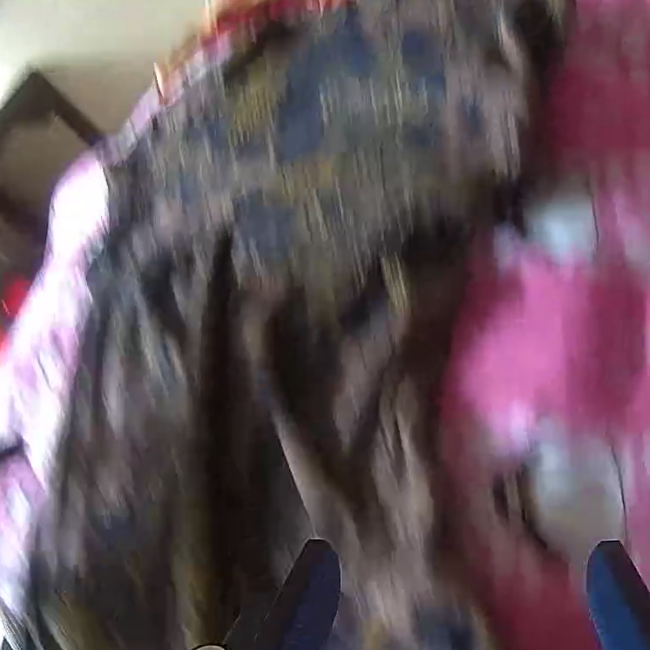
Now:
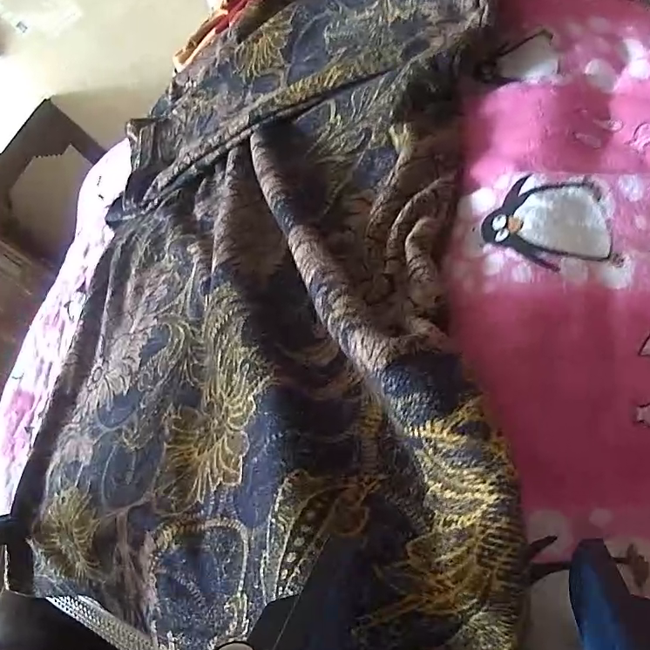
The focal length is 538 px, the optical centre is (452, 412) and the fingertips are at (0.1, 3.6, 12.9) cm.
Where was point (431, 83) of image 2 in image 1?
[443, 227]
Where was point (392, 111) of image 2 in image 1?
[393, 249]
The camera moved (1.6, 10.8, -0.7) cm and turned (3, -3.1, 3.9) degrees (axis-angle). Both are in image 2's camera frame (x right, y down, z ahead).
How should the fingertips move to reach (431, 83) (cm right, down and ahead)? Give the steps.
Same point in image 1: (443, 227)
Lens distortion: too large to triangulate
Depth by eye ≈ 25.2 cm
Right of the camera ≈ -1.2 cm
Down from the camera ≈ -17.9 cm
Offset = (right, down, depth) - fingertips = (-1.2, -17.9, 25.2) - (0.1, 3.6, 12.9) = (-1.3, -21.5, 12.3) cm
Is that point where the fingertips would close? no
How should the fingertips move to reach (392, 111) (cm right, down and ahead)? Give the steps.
Same point in image 1: (393, 249)
Lens distortion: too large to triangulate
Depth by eye ≈ 25.5 cm
Right of the camera ≈ -3.2 cm
Down from the camera ≈ -16.2 cm
Offset = (right, down, depth) - fingertips = (-3.2, -16.2, 25.5) - (0.1, 3.6, 12.9) = (-3.3, -19.8, 12.6) cm
Is that point where the fingertips would close? no
